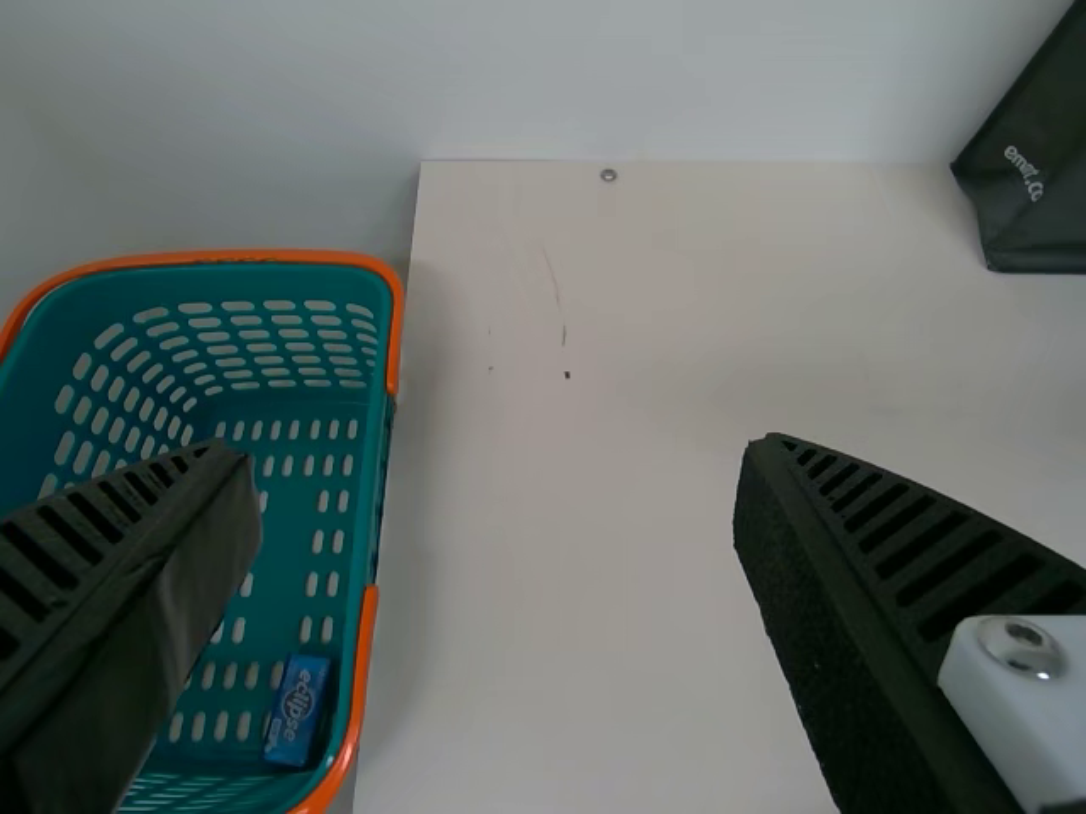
In this wrist photo, which way must the basket at (x=138, y=356) be shifted sideways to sit at the horizontal centre?

Right

Against the small blue box at (x=296, y=713), is the basket at (x=138, y=356) down or up in the picture?

Up

Quick check: is the small blue box at (x=296, y=713) narrow enough for fingers that open to 82 mm?

Yes

